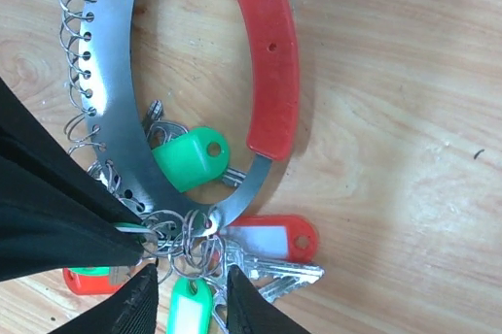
Operator: After turning this image a quarter turn counterclockwise, is the green-capped key located at [190, 310] above or below the red-capped key located at [276, 237]?
(1) above (2) below
Robot: (2) below
Operator: Nudge the red-capped key located at [276, 237] a little rightward in the picture: are the green-capped key located at [190, 310] and the red-capped key located at [276, 237] then further apart or closer together?
(1) further apart (2) closer together
Robot: (1) further apart
Operator: Trimming the image from the bottom edge upward, which of the green-capped key located at [190, 310] or the red-capped key located at [276, 237] stays visible longer?
(1) the red-capped key (2) the green-capped key
Robot: (1) the red-capped key
